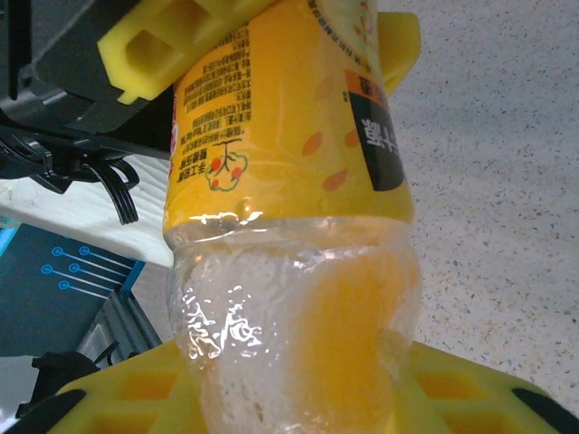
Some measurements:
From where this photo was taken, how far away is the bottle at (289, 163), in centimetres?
7 cm
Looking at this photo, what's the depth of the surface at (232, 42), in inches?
3 in
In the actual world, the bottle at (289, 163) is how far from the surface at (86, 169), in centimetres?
12 cm
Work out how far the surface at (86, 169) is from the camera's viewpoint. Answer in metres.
0.15 m
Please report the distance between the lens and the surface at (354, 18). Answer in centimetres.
8 cm
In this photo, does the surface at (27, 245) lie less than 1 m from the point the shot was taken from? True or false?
true
